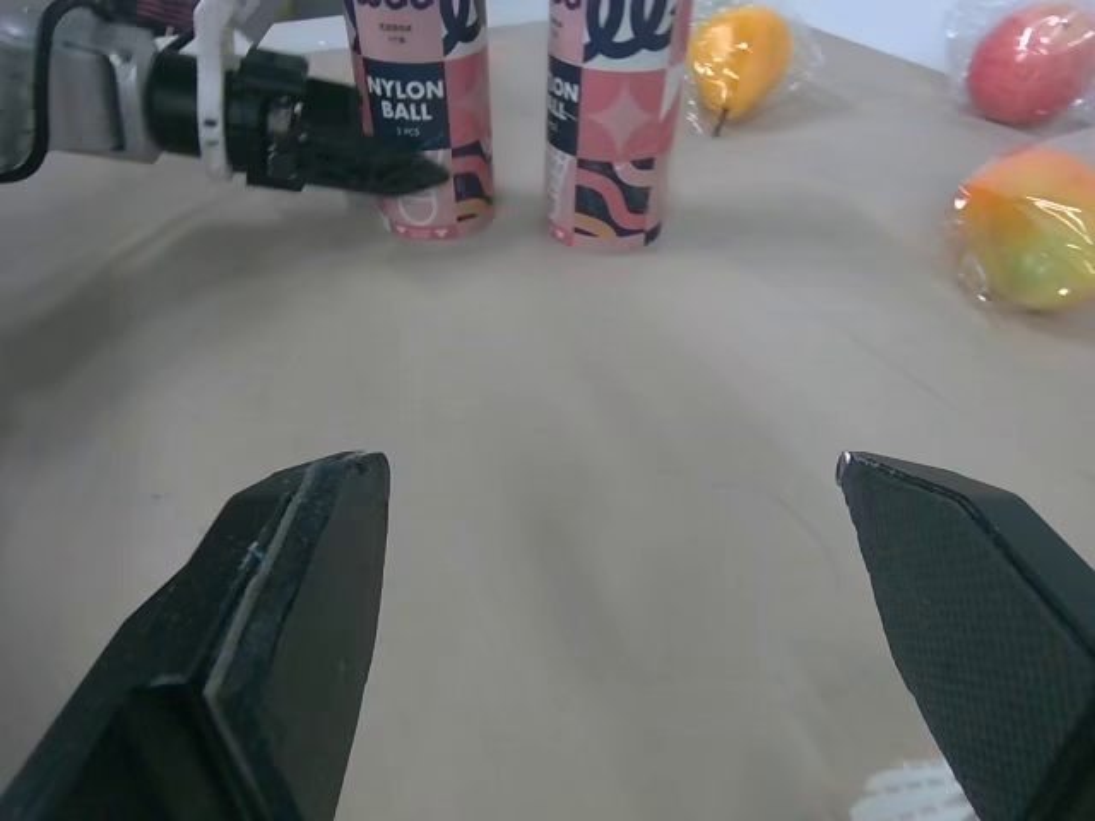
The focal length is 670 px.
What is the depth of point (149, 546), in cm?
21.4
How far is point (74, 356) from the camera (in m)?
0.283
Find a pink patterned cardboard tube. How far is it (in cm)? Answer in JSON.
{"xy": [416, 50], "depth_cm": 29.5}
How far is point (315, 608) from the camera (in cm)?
6.7
